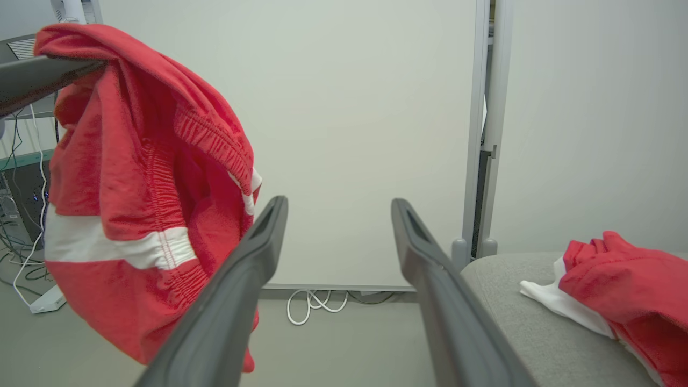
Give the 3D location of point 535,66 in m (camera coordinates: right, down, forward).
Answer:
(0.441, -0.282, 0.574)

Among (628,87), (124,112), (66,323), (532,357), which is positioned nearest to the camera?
(124,112)

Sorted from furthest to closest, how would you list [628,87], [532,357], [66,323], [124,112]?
[66,323]
[628,87]
[532,357]
[124,112]

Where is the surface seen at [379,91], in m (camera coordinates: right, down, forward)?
(0.094, -0.246, 0.639)

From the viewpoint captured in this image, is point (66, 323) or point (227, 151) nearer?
point (227, 151)

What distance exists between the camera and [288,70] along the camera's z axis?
0.652 metres

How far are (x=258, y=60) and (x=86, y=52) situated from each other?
1.939ft

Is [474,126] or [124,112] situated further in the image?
[474,126]

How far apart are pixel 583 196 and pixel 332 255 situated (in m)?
0.689

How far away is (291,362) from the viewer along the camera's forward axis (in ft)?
2.196

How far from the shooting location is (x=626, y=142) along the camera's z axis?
1.940ft

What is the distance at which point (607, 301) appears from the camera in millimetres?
242

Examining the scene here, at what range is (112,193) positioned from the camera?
5.18 inches

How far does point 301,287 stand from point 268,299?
145mm

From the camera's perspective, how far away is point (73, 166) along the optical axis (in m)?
0.142

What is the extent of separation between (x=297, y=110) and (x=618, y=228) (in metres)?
0.903

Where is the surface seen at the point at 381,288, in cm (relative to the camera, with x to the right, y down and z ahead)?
(12.8, 30.2, 81.2)

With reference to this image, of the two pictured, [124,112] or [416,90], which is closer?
[124,112]

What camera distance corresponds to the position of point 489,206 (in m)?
0.693

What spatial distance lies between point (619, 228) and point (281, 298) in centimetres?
101.0

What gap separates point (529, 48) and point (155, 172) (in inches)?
29.12

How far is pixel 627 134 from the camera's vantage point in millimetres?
585

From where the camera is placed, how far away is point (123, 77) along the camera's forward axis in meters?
0.138
